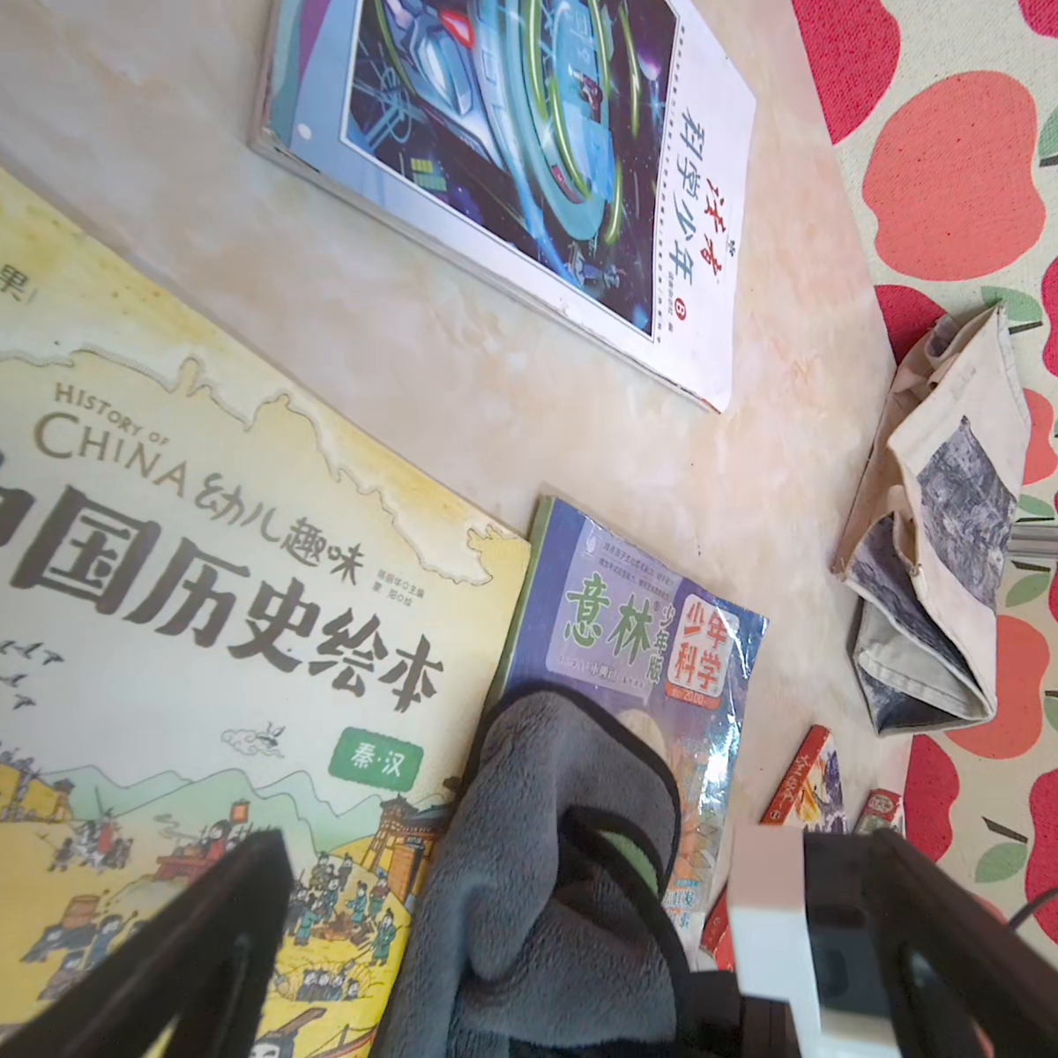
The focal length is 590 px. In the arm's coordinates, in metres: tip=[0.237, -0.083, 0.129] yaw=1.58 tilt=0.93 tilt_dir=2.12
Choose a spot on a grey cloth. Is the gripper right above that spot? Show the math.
Grey cloth: at (541, 957)
Going straight down, the gripper lands at: (279, 697)
Offset right in the picture ~ 0.060 m
Offset up in the picture ~ -0.086 m
Picture right, in the arm's axes = (cos(yaw), sin(yaw)) = (cos(1.58), sin(1.58)) = (-0.009, 1.000)
Picture up, in the arm's axes = (-sin(yaw), cos(yaw)) = (-1.000, -0.009)
Move = offset right * picture right + offset up * picture up = 0.060 * (-0.009, 1.000) + (-0.086) * (-1.000, -0.009) = (0.085, 0.061) m
Goal = tip + move = (0.237, -0.083) + (0.085, 0.061) = (0.322, -0.022) m
Length of the move = sqrt(0.085**2 + 0.061**2) = 0.105 m
Lined up (within 0.02 m)? 0.105 >= 0.02, so no
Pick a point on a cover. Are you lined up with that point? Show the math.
Cover: at (623, 633)
Going straight down, the gripper lands at: (279, 697)
Offset right in the picture ~ 0.159 m
Offset up in the picture ~ -0.010 m (as if seen from straight overhead; perspective puts the point's pixel above the landing spot)
Picture right, in the arm's axes = (cos(yaw), sin(yaw)) = (cos(1.58), sin(1.58)) = (-0.009, 1.000)
Picture up, in the arm's axes = (-sin(yaw), cos(yaw)) = (-1.000, -0.009)
Move = offset right * picture right + offset up * picture up = 0.159 * (-0.009, 1.000) + (-0.010) * (-1.000, -0.009) = (0.009, 0.159) m
Goal = tip + move = (0.237, -0.083) + (0.009, 0.159) = (0.246, 0.076) m
Length of the move = sqrt(0.009**2 + 0.159**2) = 0.159 m
Lined up (within 0.02 m)? 0.159 >= 0.02, so no
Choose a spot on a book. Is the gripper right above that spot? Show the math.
Book: at (535, 130)
Going straight down, the gripper lands at: (279, 697)
Offset right in the picture ~ 0.101 m
Offset up in the picture ~ 0.187 m
Picture right, in the arm's axes = (cos(yaw), sin(yaw)) = (cos(1.58), sin(1.58)) = (-0.009, 1.000)
Picture up, in the arm's axes = (-sin(yaw), cos(yaw)) = (-1.000, -0.009)
Move = offset right * picture right + offset up * picture up = 0.101 * (-0.009, 1.000) + 0.187 * (-1.000, -0.009) = (-0.188, 0.099) m
Goal = tip + move = (0.237, -0.083) + (-0.188, 0.099) = (0.049, 0.016) m
Length of the move = sqrt((-0.188)**2 + 0.099**2) = 0.212 m
Lined up (within 0.02 m)? 0.212 >= 0.02, so no
